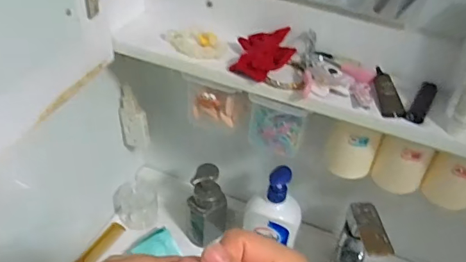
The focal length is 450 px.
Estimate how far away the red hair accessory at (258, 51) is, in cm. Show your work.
Opposite edges: (230, 71), (290, 27)
Real span ≈ 8.8 cm
Span in pixels = sqrt((290 - 230)^2 + (71 - 27)^2) = 74 px
Distance from the camera = focal length * real span / span in pixels = 450 * 8.8 / 74 = 53.5 cm
